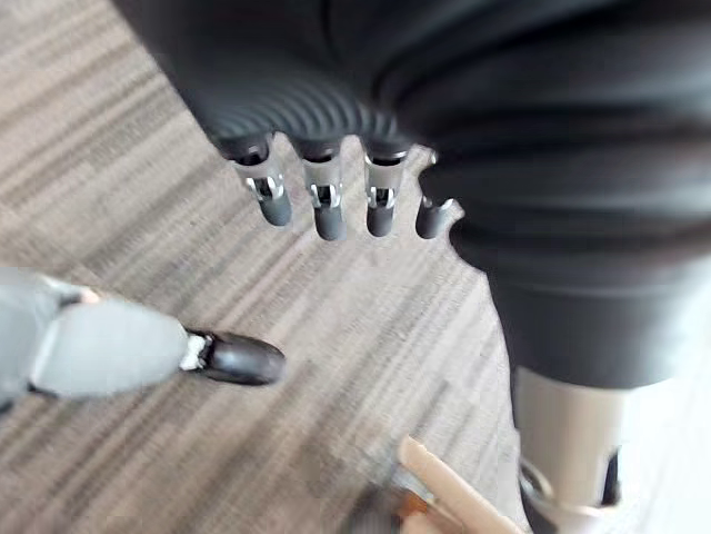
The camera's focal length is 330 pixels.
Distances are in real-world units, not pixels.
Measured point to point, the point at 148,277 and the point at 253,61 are 513 millimetres apart.
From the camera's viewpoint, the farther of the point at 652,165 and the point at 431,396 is the point at 431,396.
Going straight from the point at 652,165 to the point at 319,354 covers 532 millimetres.
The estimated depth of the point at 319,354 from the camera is 545 millimetres.
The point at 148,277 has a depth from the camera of 489 millimetres.
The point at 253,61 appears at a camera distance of 69 millimetres.
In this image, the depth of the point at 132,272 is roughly 484 millimetres.
